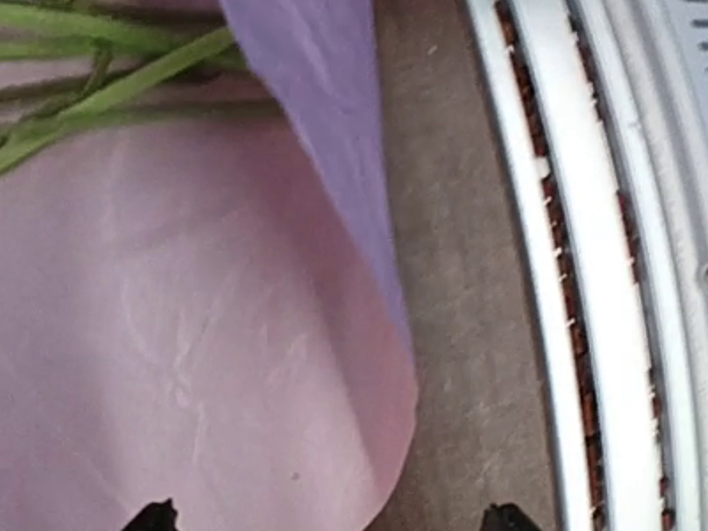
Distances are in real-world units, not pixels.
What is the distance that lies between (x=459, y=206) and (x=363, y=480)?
9.7cm

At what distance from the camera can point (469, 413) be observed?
19.4 cm

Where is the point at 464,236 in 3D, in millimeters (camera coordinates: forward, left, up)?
(200, -38, 10)

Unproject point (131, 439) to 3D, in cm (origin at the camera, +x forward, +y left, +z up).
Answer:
(18.4, 7.3, -5.9)

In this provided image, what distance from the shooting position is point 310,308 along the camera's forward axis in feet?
0.632

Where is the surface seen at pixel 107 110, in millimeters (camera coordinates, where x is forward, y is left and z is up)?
(192, 87, 54)

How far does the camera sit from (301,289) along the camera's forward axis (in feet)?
0.633

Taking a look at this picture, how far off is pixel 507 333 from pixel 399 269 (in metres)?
0.043

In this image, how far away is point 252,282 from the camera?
191mm

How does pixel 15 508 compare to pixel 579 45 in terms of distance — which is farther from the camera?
pixel 579 45

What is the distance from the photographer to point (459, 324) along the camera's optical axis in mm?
197

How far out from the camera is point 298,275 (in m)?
0.193

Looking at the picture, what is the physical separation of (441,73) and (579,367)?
116 mm

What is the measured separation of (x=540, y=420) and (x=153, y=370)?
5.20 inches

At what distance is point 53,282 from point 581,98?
202 millimetres

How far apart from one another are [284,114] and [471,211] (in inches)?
2.85

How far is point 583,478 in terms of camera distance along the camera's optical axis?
0.195 meters

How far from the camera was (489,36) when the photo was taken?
0.681ft

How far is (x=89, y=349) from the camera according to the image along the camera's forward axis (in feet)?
0.607
